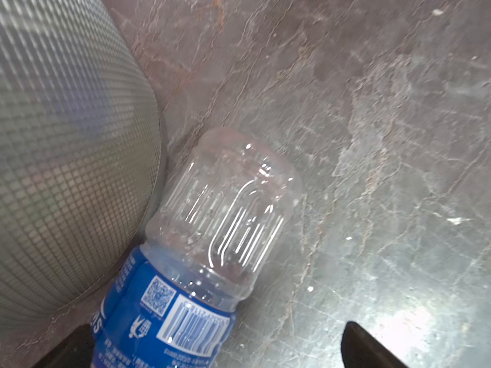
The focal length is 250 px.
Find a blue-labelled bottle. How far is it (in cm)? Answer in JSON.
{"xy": [164, 321], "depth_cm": 10.5}
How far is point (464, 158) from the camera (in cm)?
15.9
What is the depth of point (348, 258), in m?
0.157
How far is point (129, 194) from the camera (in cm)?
14.1
